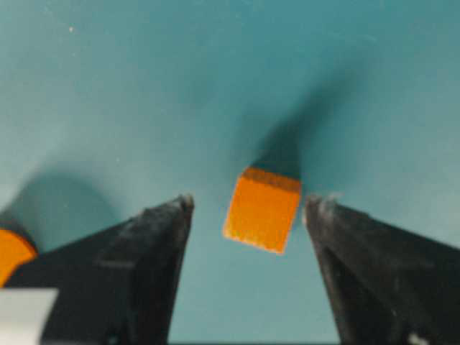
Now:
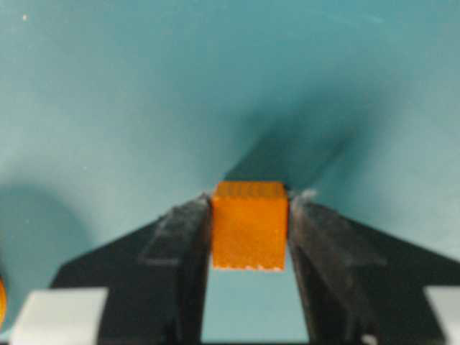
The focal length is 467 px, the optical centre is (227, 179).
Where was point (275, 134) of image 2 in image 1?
[282, 131]
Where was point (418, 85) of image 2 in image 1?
[402, 90]
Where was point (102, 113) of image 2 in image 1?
[135, 112]
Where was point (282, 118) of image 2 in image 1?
[289, 117]
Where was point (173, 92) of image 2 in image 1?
[197, 94]
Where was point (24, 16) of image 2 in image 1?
[71, 28]
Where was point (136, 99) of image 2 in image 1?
[165, 100]
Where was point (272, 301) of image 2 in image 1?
[278, 276]
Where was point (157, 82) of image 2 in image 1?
[183, 85]
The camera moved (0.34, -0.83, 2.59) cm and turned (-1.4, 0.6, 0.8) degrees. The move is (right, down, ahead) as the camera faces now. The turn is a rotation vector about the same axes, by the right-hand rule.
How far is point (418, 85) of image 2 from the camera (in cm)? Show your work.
Match in image 1: (402, 90)
Lens distortion: small
With the camera's turn undone = (402, 90) rotated by (1.4, -0.6, -0.8) degrees = (396, 76)
Shift in x = 396 - 418 = -22 px
Pixels from centre = 396 - 227 = 169 px
Depth = (focal length * move right - pixels from centre * move ahead) / shift = (467 * 0.34 - 169 * 2.59) / (-22) = (158.78 - 437.71) / (-22) = -278.93 / (-22) = 12.7 cm
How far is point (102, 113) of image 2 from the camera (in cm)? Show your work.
Match in image 1: (135, 112)
Lens distortion: small
With the camera's turn undone = (135, 112) rotated by (1.4, -0.6, -0.8) degrees = (129, 101)
Shift in x = 129 - 102 = 27 px
Pixels from centre = 129 - 227 = -98 px
Depth = (focal length * move right - pixels from centre * move ahead) / shift = (467 * 0.34 - (-98) * 2.59) / 27 = (158.78 - (-253.82)) / 27 = 412.6 / 27 = 15.3 cm
